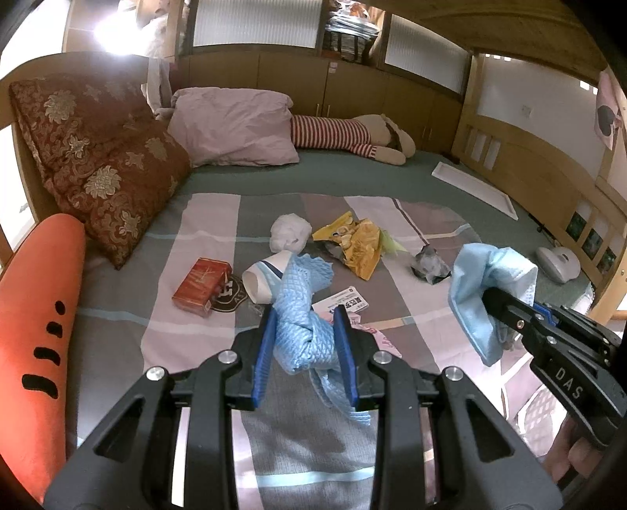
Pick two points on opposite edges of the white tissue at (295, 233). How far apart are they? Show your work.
Real span ≈ 7.0 cm
Edge pixels: (270, 232), (310, 234)
Span in the image = √((310 − 270)² + (234 − 232)²) = 40 px
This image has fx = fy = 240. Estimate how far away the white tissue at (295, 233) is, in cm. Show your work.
Distance = focal length × real span / span in the image = 240 × 7.0 / 40 = 42.0 cm
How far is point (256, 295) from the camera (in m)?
0.32
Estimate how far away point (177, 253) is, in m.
0.40
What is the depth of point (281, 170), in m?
0.76
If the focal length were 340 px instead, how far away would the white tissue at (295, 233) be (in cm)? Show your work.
Distance = focal length × real span / span in the image = 340 × 7.0 / 40 = 59.5 cm
